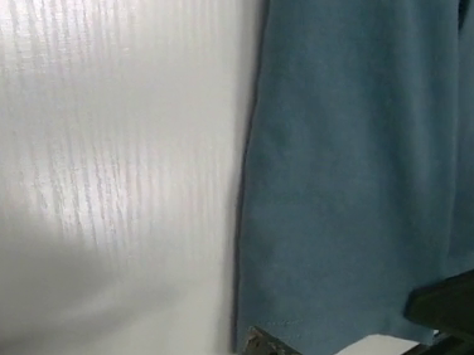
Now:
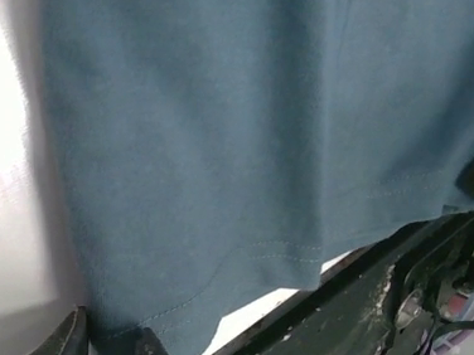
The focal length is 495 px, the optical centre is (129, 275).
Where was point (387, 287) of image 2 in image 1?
out of view
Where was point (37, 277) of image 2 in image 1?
[226, 316]
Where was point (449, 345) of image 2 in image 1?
out of view
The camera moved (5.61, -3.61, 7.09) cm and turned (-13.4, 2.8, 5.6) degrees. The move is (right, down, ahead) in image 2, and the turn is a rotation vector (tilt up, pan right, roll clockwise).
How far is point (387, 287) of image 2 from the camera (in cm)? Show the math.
Same point in image 1: out of view, so can't triangulate
Depth by eye ~ 30.2 cm
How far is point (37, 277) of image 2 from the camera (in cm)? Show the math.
Same point in image 1: (226, 316)
Lens distortion: small
Corrected for the turn = (226, 316) rotated by (13.4, -2.8, -5.6) degrees = (200, 191)
Shift in x = 200 - 37 = 163 px
Pixels from centre = 200 - 129 = 71 px
Depth = (focal length * move right - pixels from centre * move ahead) / shift = (495 * 5.61 - 71 * 7.09) / 163 = (2776.95 - 503.39) / 163 = 2273.56 / 163 = 13.9 cm
